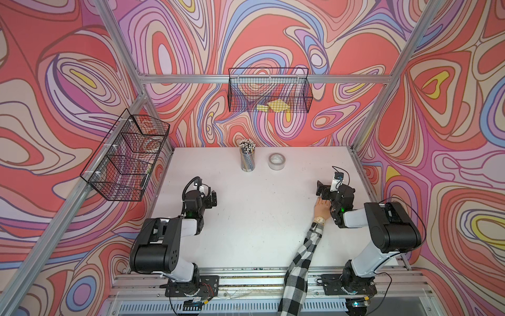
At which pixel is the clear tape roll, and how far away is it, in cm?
(276, 161), 115.1 cm
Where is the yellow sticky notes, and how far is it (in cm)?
(276, 105), 93.2 cm
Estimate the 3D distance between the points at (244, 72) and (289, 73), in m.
0.22
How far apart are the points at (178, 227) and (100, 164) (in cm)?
39.5
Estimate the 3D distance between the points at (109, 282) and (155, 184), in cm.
48.8
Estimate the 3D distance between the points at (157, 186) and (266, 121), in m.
0.73
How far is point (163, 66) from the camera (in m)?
0.89
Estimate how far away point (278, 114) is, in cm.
110.4
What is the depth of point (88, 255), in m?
0.65
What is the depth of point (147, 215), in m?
0.99
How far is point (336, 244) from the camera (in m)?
0.85
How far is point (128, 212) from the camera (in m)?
0.86
